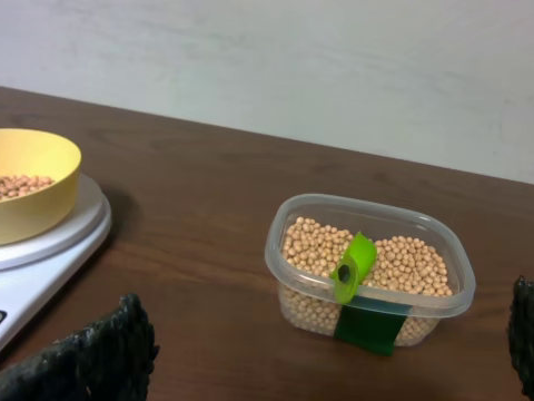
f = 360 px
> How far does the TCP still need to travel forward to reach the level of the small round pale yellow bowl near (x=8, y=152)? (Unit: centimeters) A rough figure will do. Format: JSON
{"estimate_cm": 22}
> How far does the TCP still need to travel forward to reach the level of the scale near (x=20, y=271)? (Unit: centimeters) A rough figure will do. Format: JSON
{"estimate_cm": 14}
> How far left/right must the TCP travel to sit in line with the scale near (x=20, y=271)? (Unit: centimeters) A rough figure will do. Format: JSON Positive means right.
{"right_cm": -22}
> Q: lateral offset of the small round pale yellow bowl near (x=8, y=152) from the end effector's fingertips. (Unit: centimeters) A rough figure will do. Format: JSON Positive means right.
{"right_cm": -27}
